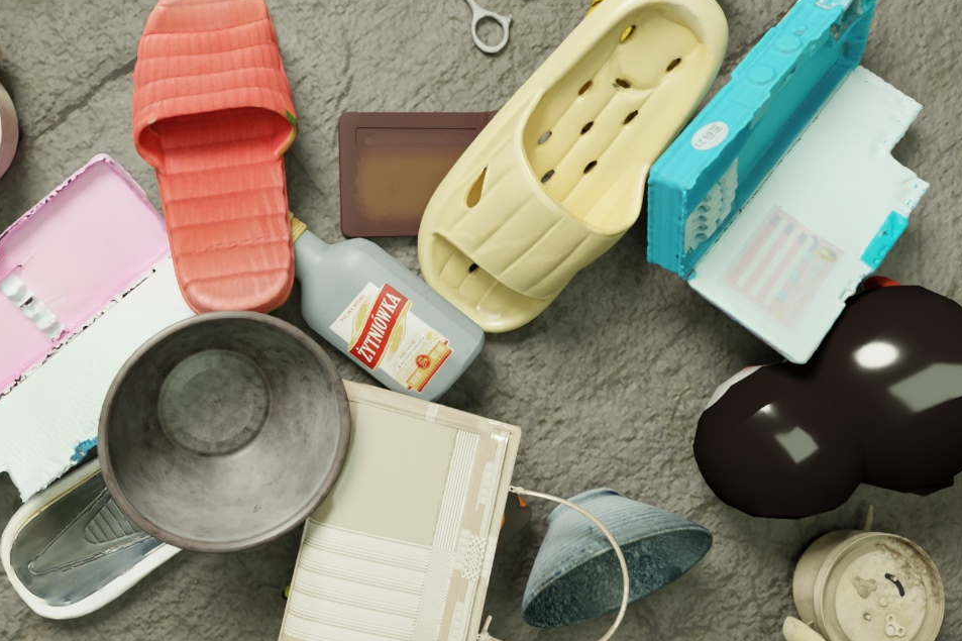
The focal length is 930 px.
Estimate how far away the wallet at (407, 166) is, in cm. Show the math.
Edge pixels: (338, 119), (491, 119)
True size ≈ 10.6 cm
Size in the image = 491 - 338 = 153 px
Distance from the camera = focal length * true size / size in the image = 930 * 10.6 / 153 = 64.4 cm
